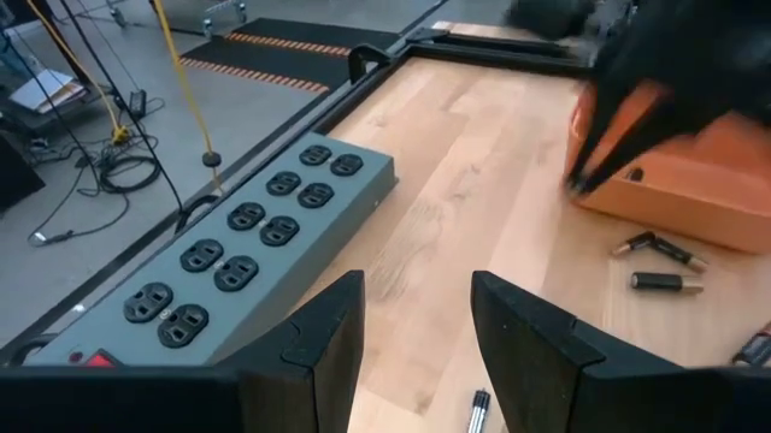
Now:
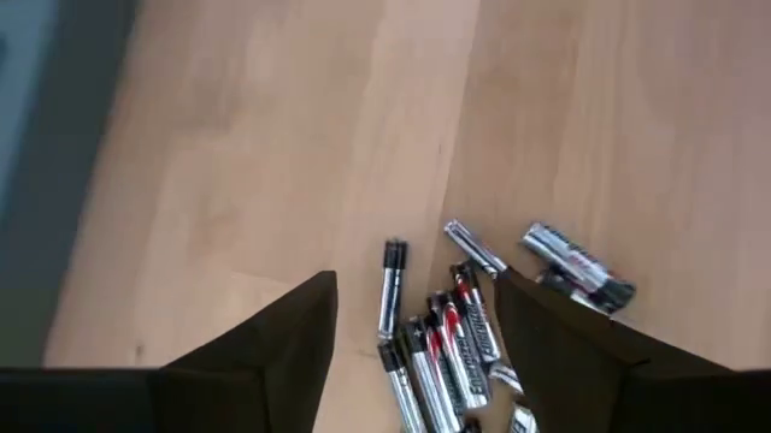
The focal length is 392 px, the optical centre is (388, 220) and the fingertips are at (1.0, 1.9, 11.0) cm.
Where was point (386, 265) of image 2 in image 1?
[475, 405]
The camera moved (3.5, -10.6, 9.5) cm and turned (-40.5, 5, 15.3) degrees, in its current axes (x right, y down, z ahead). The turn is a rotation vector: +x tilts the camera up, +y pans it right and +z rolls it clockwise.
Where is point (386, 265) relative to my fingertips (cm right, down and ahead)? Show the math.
Same point in image 1: (475, 405)
Lens distortion: small
Corrected for the turn = (475, 405) rotated by (40.5, -5, -15.3) degrees = (441, 92)
Parallax in y = 92 - 265 = -173 px
Pixels from centre = 92 - 220 = -128 px
Depth = (focal length × move down - pixels from centre × move ahead) / parallax = (392 × (-10.6) - (-128) × 9.5) / (-173) = (-4155.2 - (-1216)) / (-173) = -2939.2 / (-173) = 17.0 cm
Right of the camera = (x - centre x) × depth / focal length = (386 - 388) × 17.0 / 392 = -0.1 cm
Down from the camera = (y - centre y) × depth / focal length = (265 - 220) × 17.0 / 392 = 2.0 cm
Offset = (right, down, depth) - fingertips = (-0.1, 2.0, 17.0) - (1.0, 1.9, 11.0) = (-1.1, 0.1, 6.0) cm
Between the fingers? no
